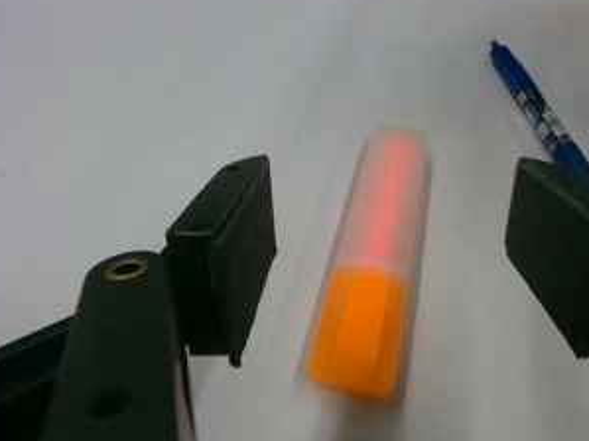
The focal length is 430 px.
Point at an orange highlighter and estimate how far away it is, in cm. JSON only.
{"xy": [353, 363], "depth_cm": 12.4}
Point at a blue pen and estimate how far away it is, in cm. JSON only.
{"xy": [564, 152], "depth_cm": 19.8}
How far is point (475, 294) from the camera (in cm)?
15.7
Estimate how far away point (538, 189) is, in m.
0.09
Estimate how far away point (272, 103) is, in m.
0.22
